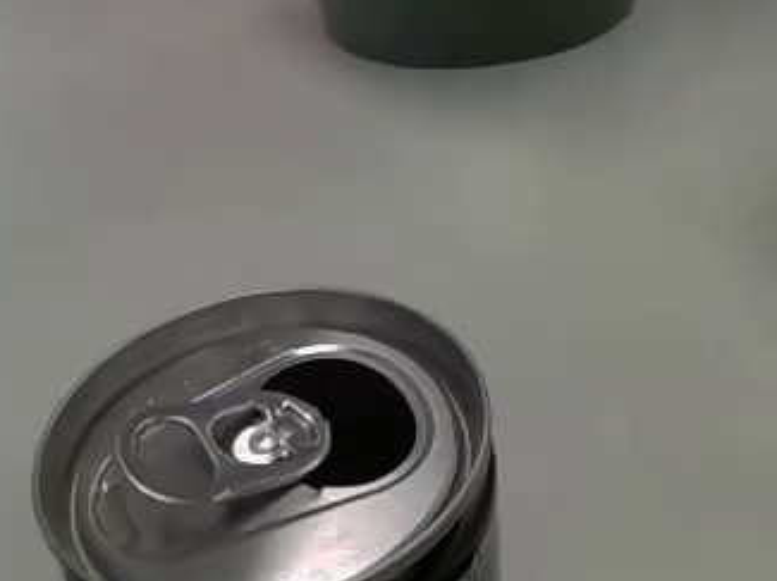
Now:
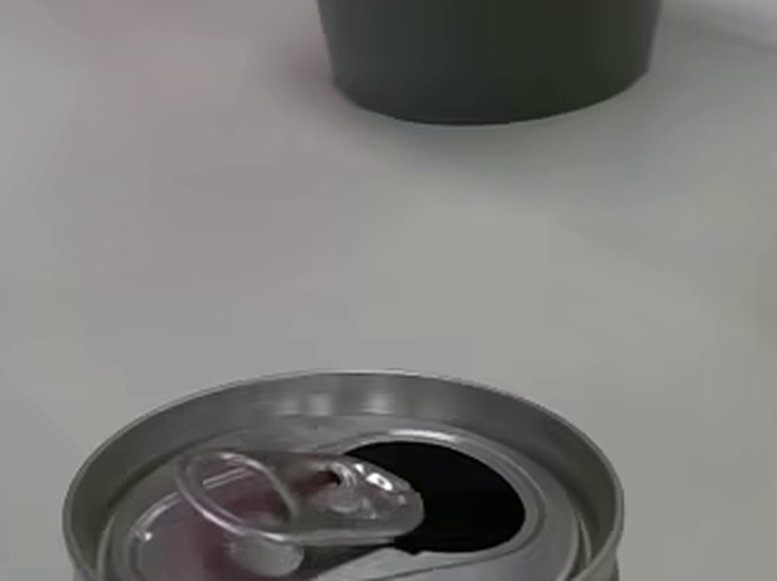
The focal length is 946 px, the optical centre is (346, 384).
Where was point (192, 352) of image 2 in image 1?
[192, 283]
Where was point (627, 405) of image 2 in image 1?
[604, 319]
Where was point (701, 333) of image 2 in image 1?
[676, 253]
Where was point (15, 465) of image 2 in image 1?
[27, 386]
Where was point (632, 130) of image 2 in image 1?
[615, 69]
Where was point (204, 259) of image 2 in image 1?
[202, 199]
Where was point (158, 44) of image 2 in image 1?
[155, 1]
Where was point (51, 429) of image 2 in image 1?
[60, 354]
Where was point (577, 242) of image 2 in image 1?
[559, 174]
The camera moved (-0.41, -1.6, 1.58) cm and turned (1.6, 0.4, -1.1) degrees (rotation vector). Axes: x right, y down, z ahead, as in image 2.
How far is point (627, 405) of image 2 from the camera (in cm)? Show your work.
In image 1: (604, 319)
Lens distortion: small
With the camera's turn undone = (604, 319) rotated by (-1.6, -0.4, 1.1) degrees = (597, 350)
Parallax in y = 350 - 405 = -55 px
Pixels from centre = 350 - 384 = -34 px
Depth = (focal length * move down - pixels from centre * move ahead) / parallax = (946 * (-1.6) - (-34) * 1.58) / (-55) = (-1513.6 - (-53.72)) / (-55) = -1459.88 / (-55) = 26.5 cm
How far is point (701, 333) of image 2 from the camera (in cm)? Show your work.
In image 1: (676, 253)
Lens distortion: small
With the camera's turn undone = (676, 253) rotated by (-1.6, -0.4, 1.1) degrees = (670, 286)
Parallax in y = 286 - 333 = -47 px
Pixels from centre = 286 - 384 = -98 px
Depth = (focal length * move down - pixels from centre * move ahead) / parallax = (946 * (-1.6) - (-98) * 1.58) / (-47) = (-1513.6 - (-154.84)) / (-47) = -1358.76 / (-47) = 28.9 cm
